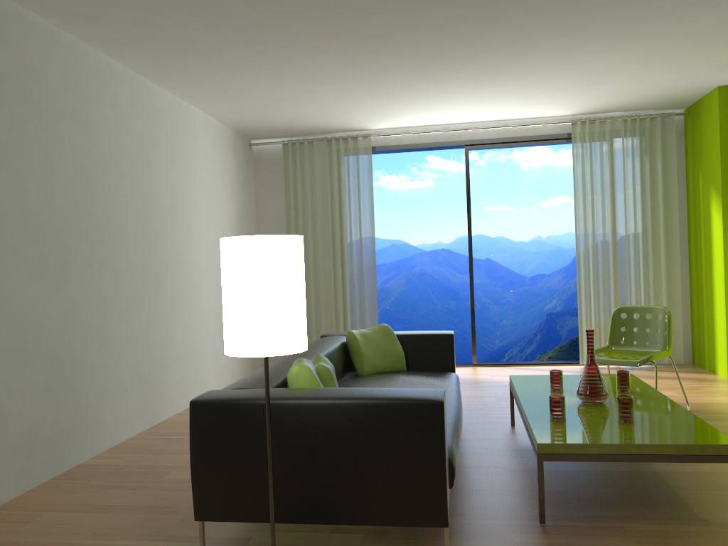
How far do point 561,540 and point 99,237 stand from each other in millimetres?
3259

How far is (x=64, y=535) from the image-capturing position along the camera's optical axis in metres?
2.77

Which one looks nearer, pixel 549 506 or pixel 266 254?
pixel 266 254

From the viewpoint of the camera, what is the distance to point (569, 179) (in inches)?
492

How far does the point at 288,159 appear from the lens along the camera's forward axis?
709 cm

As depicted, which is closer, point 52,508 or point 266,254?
point 266,254

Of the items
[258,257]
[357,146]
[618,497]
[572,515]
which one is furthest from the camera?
[357,146]

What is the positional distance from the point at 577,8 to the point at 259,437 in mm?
3099

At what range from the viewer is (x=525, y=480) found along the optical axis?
10.7 ft

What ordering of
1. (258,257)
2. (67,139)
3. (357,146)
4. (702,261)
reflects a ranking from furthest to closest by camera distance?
(357,146)
(702,261)
(67,139)
(258,257)

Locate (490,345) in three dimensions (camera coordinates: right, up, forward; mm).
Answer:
(2598, -1486, 12979)

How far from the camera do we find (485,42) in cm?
431

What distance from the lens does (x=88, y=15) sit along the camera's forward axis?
3.63 meters

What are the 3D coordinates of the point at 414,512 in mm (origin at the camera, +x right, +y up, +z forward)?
(188, -899, 2363)

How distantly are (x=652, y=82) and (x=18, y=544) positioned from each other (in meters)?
5.58

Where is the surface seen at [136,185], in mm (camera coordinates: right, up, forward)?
(-1668, 643, 4615)

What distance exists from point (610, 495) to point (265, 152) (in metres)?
5.42

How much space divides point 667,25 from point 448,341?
2.57 metres

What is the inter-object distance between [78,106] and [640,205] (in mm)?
5290

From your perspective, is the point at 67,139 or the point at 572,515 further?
the point at 67,139

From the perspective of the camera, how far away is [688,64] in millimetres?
4974

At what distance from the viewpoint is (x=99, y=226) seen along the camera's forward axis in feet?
13.6

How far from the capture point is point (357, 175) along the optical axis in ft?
22.8
